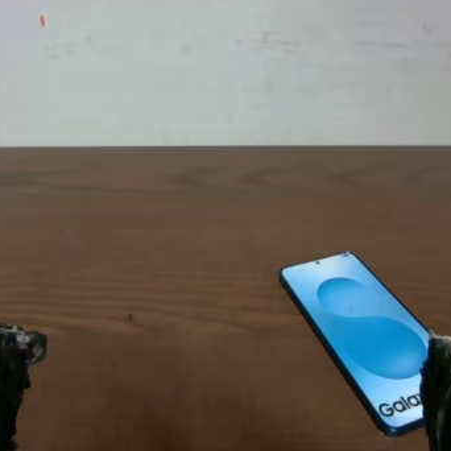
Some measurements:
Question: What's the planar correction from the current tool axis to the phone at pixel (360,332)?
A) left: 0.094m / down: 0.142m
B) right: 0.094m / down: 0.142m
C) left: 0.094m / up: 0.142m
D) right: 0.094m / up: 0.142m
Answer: B)

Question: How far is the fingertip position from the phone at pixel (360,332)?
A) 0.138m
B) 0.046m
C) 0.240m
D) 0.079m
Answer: C)

